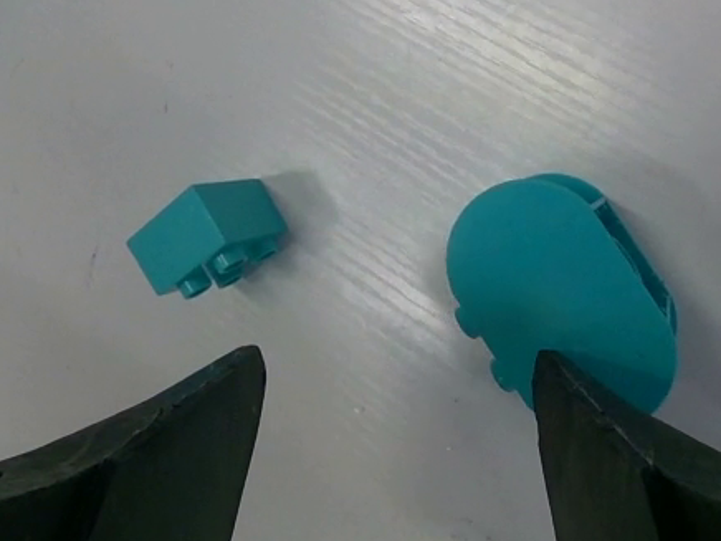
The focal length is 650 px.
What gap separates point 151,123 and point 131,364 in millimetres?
89

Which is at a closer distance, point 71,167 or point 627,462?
point 627,462

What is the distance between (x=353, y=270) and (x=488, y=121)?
60 millimetres

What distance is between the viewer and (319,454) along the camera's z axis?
21.9 centimetres

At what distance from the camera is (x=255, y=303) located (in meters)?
0.219

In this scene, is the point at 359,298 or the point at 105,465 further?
the point at 359,298

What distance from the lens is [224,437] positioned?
123 mm

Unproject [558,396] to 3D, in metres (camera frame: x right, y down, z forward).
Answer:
(0.037, 0.023, 0.118)

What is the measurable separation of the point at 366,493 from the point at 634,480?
0.150 m

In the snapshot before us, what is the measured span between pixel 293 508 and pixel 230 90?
0.142 meters

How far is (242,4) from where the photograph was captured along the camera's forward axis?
20.0 cm

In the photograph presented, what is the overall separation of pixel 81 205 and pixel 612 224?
0.185 m

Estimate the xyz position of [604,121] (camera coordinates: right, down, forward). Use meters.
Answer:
(0.062, -0.038, 0.160)

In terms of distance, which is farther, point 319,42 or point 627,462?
point 319,42

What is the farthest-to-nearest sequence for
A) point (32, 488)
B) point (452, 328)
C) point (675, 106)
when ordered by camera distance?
point (452, 328) → point (675, 106) → point (32, 488)

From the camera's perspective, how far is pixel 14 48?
0.803ft

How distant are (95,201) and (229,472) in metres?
0.148

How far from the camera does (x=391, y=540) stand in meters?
0.212

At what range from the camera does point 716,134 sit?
149 mm

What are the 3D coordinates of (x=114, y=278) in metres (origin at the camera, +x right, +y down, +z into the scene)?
(-0.088, 0.003, 0.244)

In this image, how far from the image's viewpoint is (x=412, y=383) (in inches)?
7.79

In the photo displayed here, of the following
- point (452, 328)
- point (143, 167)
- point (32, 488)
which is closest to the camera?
point (32, 488)

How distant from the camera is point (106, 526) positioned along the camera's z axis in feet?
0.259
